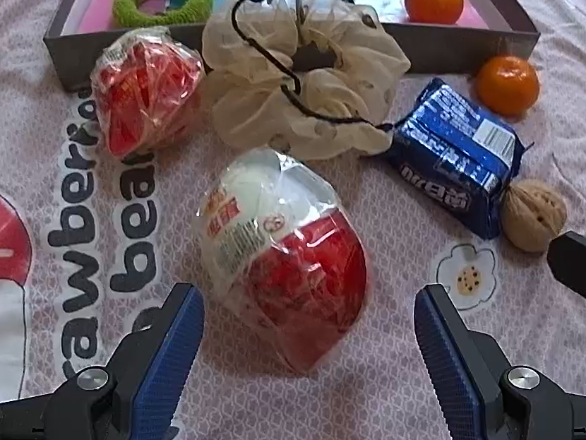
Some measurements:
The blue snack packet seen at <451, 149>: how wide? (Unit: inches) A gripper closing on the blue snack packet seen at <451, 149> needs an opening of about 2.1 in.
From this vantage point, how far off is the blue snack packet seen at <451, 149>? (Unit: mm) The distance from the camera to the blue snack packet seen at <451, 149> is 184 mm.
